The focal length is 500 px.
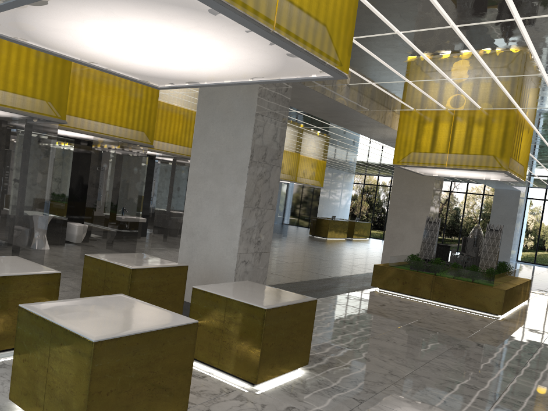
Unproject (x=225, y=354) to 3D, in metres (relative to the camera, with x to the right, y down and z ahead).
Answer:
(-0.69, 2.12, 7.09)

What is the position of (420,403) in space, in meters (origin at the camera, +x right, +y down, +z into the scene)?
(1.98, 2.80, 7.71)

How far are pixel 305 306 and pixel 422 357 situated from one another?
3.59m

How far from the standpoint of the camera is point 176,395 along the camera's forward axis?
5.34 meters

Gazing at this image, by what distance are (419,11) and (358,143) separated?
59.6ft

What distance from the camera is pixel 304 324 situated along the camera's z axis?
785 cm

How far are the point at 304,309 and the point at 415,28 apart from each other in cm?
543

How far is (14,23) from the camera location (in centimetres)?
483

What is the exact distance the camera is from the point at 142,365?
4808mm

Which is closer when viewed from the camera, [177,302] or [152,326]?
[152,326]

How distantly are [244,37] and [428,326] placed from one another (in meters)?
10.3

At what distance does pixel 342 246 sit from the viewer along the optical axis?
114 ft

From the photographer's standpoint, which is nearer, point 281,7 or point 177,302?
point 281,7

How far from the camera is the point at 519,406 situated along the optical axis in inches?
332

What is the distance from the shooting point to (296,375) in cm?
782

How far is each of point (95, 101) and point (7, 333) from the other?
31.9ft

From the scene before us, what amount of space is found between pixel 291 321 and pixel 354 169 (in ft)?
127

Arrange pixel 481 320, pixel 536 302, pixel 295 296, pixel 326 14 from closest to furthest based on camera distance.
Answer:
1. pixel 326 14
2. pixel 295 296
3. pixel 481 320
4. pixel 536 302

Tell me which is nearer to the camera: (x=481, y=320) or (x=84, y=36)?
(x=84, y=36)

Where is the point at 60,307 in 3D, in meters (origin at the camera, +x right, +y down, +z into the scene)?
(-2.27, 1.12, 5.01)

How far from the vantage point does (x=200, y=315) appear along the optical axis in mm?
7340

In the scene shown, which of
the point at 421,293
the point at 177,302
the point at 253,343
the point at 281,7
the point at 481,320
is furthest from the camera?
the point at 421,293

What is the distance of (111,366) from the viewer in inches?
174
